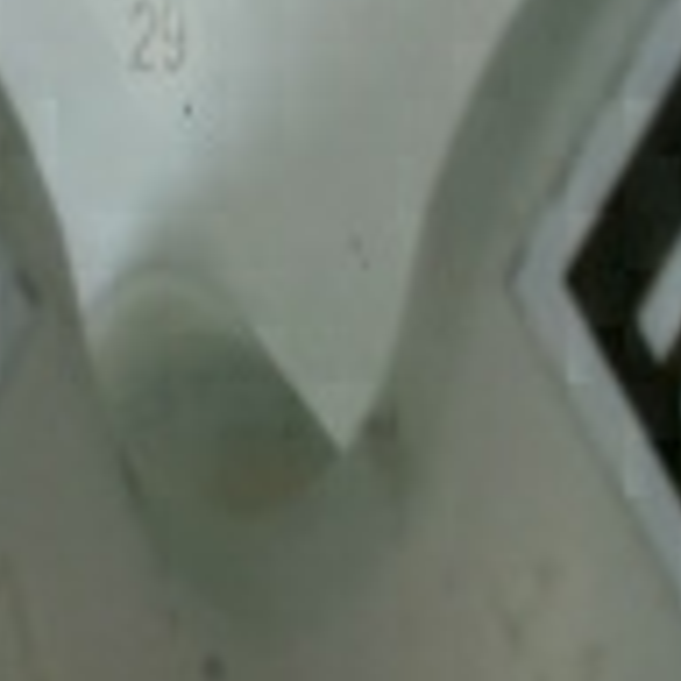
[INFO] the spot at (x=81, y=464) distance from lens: 2.5 in
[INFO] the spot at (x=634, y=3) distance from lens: 2.6 in
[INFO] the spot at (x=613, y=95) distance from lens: 2.6 in
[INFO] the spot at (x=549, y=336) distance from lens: 2.7 in
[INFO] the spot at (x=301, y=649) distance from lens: 2.7 in
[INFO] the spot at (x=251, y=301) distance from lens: 7.3 in
